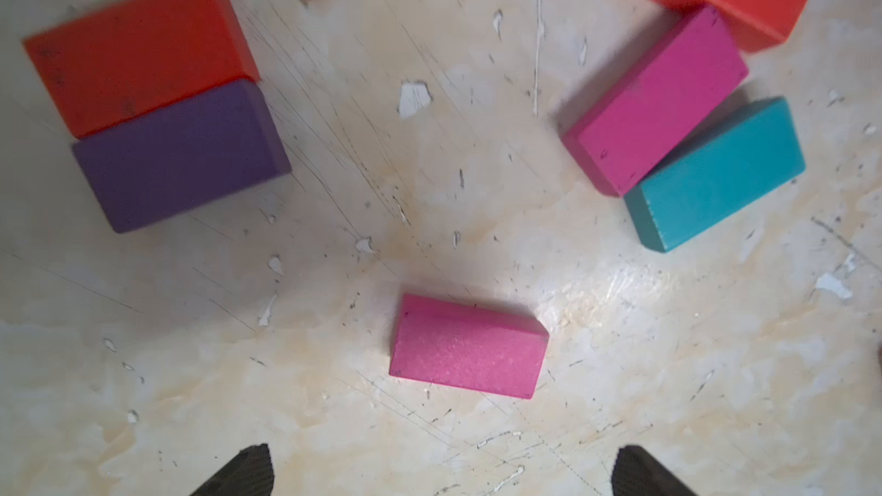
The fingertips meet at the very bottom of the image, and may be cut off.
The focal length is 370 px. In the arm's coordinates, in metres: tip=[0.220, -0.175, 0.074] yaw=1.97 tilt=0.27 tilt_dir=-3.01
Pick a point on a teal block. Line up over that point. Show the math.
Teal block: at (716, 175)
Where the gripper would land: (428, 369)
Offset right in the image ≈ 0.110 m
Offset up in the image ≈ 0.070 m
Image right, in the arm's axes = (cos(yaw), sin(yaw)) = (cos(1.97), sin(1.97)) = (-0.389, 0.921)
Image up, in the arm's axes = (-sin(yaw), cos(yaw)) = (-0.921, -0.389)
Move = offset right × image right + offset up × image up = 0.110 × (-0.389, 0.921) + 0.070 × (-0.921, -0.389) = (-0.107, 0.074) m
Target = tip + move = (0.220, -0.175) + (-0.107, 0.074) = (0.113, -0.101) m
Distance to move = √((-0.107)² + 0.074²) = 0.130 m
Lined up before the move (within 0.02 m)? 0.130 ≥ 0.02, so no
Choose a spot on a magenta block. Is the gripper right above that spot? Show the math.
Magenta block: at (655, 113)
Where the gripper would land: (428, 369)
Offset right in the image ≈ 0.082 m
Offset up in the image ≈ 0.090 m
Image right, in the arm's axes = (cos(yaw), sin(yaw)) = (cos(1.97), sin(1.97)) = (-0.389, 0.921)
Image up, in the arm's axes = (-sin(yaw), cos(yaw)) = (-0.921, -0.389)
Move = offset right × image right + offset up × image up = 0.082 × (-0.389, 0.921) + 0.090 × (-0.921, -0.389) = (-0.115, 0.041) m
Target = tip + move = (0.220, -0.175) + (-0.115, 0.041) = (0.105, -0.134) m
Distance to move = √((-0.115)² + 0.041²) = 0.122 m
Lined up (within 0.02 m)? 0.122 ≥ 0.02, so no
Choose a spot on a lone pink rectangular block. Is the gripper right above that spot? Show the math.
Lone pink rectangular block: at (468, 347)
Where the gripper would land: (428, 369)
Offset right in the image ≈ 0.016 m
Offset up in the image ≈ 0.007 m
Image right, in the arm's axes = (cos(yaw), sin(yaw)) = (cos(1.97), sin(1.97)) = (-0.389, 0.921)
Image up, in the arm's axes = (-sin(yaw), cos(yaw)) = (-0.921, -0.389)
Move = offset right × image right + offset up × image up = 0.016 × (-0.389, 0.921) + 0.007 × (-0.921, -0.389) = (-0.013, 0.012) m
Target = tip + move = (0.220, -0.175) + (-0.013, 0.012) = (0.207, -0.163) m
Distance to move = √((-0.013)² + 0.012²) = 0.018 m
Lined up (within 0.02 m)? 0.018 < 0.02, so yes
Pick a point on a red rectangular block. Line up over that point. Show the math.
Red rectangular block: at (142, 48)
Where the gripper would land: (428, 369)
Offset right in the image ≈ -0.088 m
Offset up in the image ≈ 0.107 m
Image right, in the arm's axes = (cos(yaw), sin(yaw)) = (cos(1.97), sin(1.97)) = (-0.389, 0.921)
Image up, in the arm's axes = (-sin(yaw), cos(yaw)) = (-0.921, -0.389)
Move = offset right × image right + offset up × image up = -0.088 × (-0.389, 0.921) + 0.107 × (-0.921, -0.389) = (-0.064, -0.123) m
Target = tip + move = (0.220, -0.175) + (-0.064, -0.123) = (0.156, -0.298) m
Distance to move = √((-0.064)² + (-0.123)²) = 0.139 m
Lined up before the move (within 0.02 m)? 0.139 ≥ 0.02, so no
